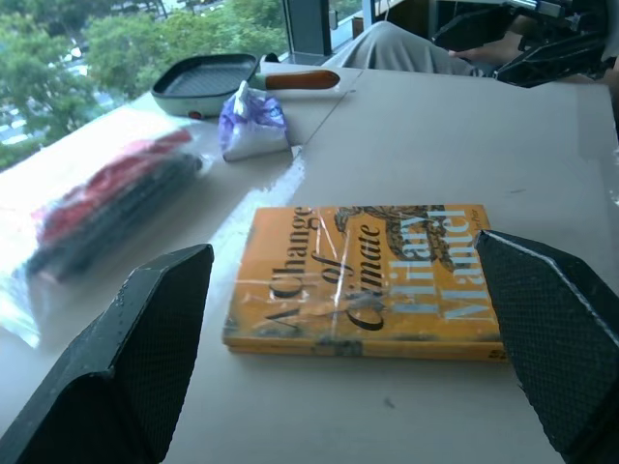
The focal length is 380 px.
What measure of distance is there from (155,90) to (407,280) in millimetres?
496

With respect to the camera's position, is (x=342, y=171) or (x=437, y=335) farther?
(x=342, y=171)

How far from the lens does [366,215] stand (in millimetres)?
339

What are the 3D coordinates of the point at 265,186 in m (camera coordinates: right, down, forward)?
(-0.049, -0.053, 0.429)

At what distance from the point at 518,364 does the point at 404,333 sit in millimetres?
178

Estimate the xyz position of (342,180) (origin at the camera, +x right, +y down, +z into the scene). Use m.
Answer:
(0.037, -0.059, 0.426)

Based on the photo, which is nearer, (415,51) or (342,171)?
(342,171)

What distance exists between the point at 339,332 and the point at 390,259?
0.075 m

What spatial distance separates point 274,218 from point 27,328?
0.221 metres

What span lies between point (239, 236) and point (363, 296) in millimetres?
146

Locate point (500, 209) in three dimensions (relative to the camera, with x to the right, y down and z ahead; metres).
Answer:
(0.187, -0.023, 0.371)

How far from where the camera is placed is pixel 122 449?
61mm

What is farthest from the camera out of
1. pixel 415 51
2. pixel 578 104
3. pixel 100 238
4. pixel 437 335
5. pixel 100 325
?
pixel 415 51

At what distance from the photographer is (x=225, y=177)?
448 millimetres

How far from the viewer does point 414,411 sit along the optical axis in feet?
0.773

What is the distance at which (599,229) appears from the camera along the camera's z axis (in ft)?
1.115

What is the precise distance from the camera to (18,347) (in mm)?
294

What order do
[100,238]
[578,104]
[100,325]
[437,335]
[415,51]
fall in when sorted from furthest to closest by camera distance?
[415,51], [578,104], [100,238], [437,335], [100,325]

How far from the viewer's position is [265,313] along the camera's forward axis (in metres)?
0.276

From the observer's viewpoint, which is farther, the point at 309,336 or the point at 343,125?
the point at 343,125

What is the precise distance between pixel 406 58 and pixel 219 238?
629 mm

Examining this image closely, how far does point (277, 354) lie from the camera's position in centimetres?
27.1

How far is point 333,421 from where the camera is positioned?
0.235 metres
